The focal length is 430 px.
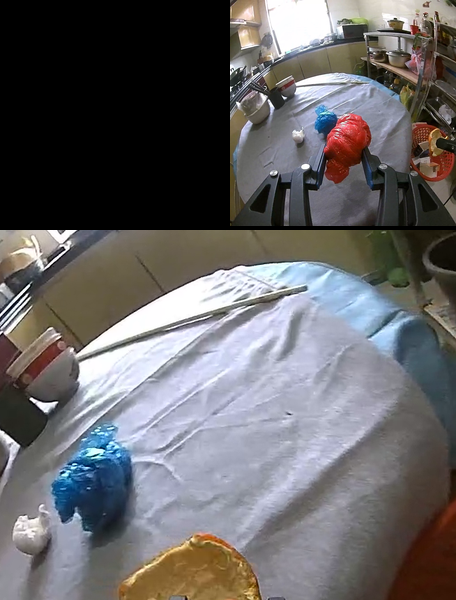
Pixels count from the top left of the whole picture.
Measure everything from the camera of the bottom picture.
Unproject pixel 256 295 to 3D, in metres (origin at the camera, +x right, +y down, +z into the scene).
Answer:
(0.039, -0.166, 0.578)

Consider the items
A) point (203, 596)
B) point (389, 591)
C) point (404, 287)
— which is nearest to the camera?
point (203, 596)

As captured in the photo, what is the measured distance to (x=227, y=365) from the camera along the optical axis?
48.0 centimetres

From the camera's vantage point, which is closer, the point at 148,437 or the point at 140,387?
the point at 148,437

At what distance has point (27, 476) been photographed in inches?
23.23

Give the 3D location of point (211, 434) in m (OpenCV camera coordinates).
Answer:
(-0.015, 0.018, 0.398)

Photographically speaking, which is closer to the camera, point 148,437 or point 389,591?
point 389,591

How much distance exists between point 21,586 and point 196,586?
381 millimetres

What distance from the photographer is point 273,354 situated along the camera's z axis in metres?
0.44

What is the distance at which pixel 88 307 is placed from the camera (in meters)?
1.68

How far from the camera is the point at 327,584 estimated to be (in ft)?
0.74

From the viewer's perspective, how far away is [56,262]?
1570 millimetres

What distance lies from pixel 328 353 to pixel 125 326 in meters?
0.55

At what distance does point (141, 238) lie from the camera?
153.8cm

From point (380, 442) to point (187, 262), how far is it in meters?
1.48

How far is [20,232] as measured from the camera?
6.352 feet

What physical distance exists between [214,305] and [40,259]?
5.444 ft

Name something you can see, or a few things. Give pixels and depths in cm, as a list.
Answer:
- orange peel (196, 597): 11.1 cm
